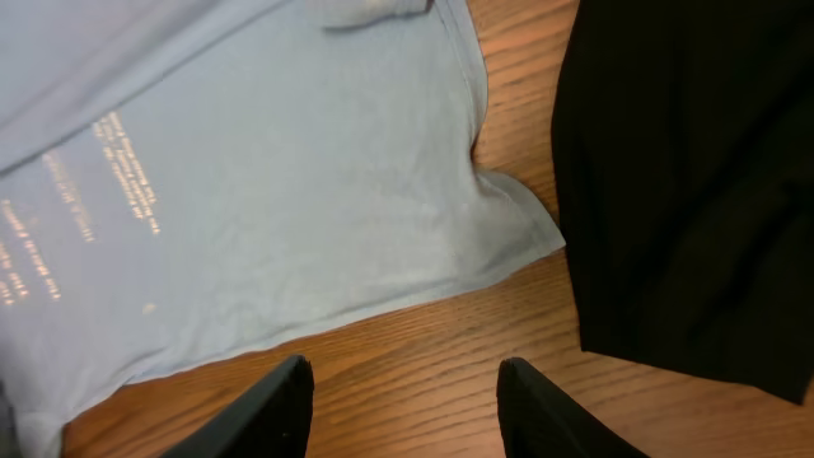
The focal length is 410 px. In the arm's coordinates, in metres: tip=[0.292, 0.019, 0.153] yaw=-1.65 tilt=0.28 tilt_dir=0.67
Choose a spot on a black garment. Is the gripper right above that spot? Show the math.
Black garment: at (682, 127)
Where the gripper would land: (456, 225)
Error right in the image ≈ 0.114 m
Error up in the image ≈ 0.059 m
Image right, in the arm's axes = (cos(yaw), sin(yaw)) = (cos(-1.65), sin(-1.65)) = (-0.079, -0.997)
Image up, in the arm's axes = (-sin(yaw), cos(yaw)) = (0.997, -0.079)
Move = error right × image right + error up × image up = 0.114 × (-0.079, -0.997) + 0.059 × (0.997, -0.079) = (0.050, -0.118) m
Goal = tip + move = (0.292, 0.019) + (0.050, -0.118) = (0.342, -0.099) m
Length of the move = √(0.050² + (-0.118)²) = 0.128 m
Lined up (within 0.02 m)? 0.128 ≥ 0.02, so no
